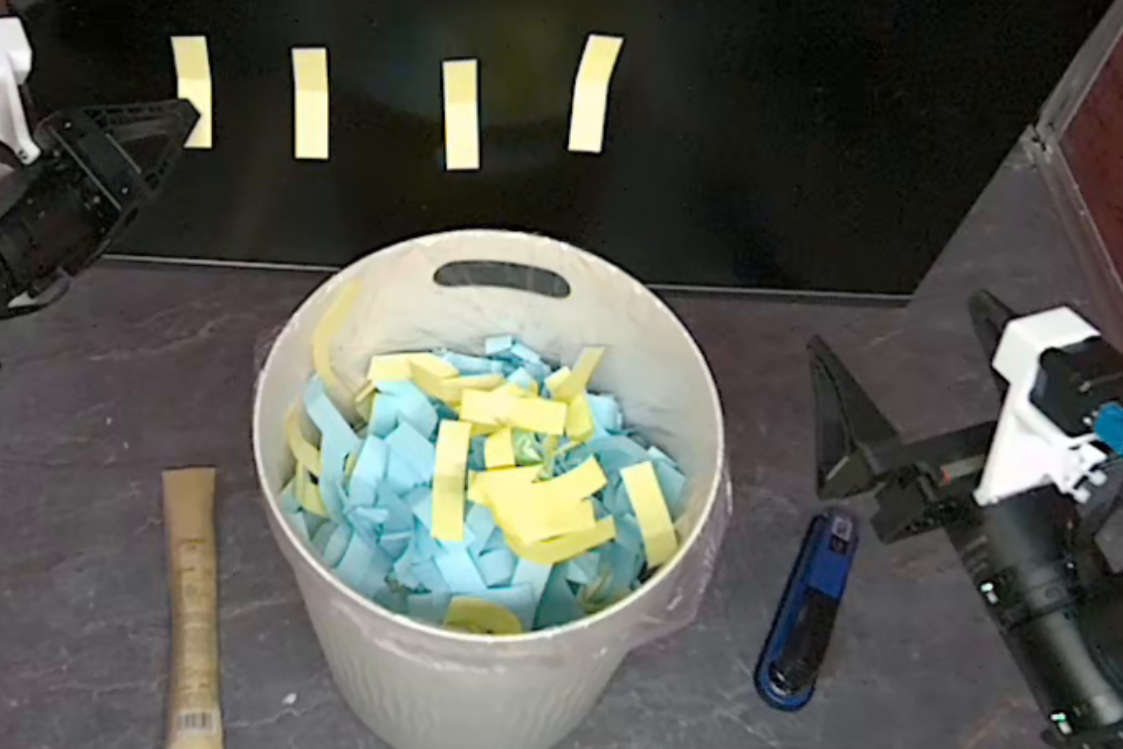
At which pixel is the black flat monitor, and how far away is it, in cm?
(768, 85), 115.7 cm
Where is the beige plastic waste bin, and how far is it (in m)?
(444, 695), 0.687 m
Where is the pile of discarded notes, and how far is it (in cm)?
(488, 485), 70.1 cm
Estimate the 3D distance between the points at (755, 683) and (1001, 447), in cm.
41.6
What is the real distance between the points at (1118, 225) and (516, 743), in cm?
78.2
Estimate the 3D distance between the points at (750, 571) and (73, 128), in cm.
61.6
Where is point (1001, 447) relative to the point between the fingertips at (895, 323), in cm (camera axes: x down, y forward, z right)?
4.5, -10.1, 0.7
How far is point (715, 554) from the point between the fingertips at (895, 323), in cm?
15.7
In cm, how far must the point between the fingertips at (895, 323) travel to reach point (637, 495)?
19.0
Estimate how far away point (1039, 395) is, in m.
0.507
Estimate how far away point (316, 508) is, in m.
0.747
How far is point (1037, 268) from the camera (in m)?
1.116
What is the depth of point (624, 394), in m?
0.796
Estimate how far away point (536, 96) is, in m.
0.714
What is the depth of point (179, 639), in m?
0.878
